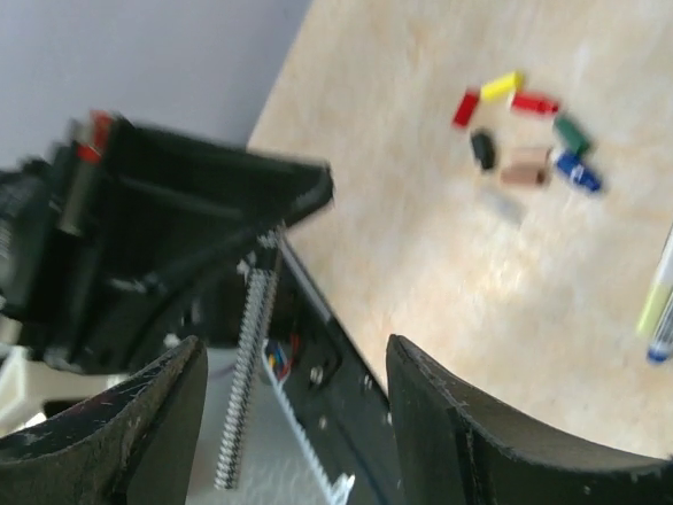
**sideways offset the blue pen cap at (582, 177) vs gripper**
Right by 187mm.

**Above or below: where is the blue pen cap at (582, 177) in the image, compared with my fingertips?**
Above.

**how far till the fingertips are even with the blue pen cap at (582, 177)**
185mm.

